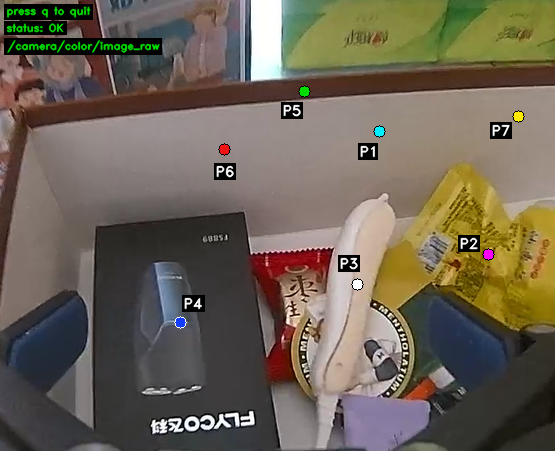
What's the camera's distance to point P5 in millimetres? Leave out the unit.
249
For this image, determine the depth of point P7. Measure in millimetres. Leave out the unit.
280
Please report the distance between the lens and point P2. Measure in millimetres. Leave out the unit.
275
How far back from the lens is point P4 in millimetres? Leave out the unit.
251
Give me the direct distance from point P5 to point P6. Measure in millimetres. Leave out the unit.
48
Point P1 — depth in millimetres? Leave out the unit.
274
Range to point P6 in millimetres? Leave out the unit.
265
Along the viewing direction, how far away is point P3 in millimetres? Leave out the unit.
271
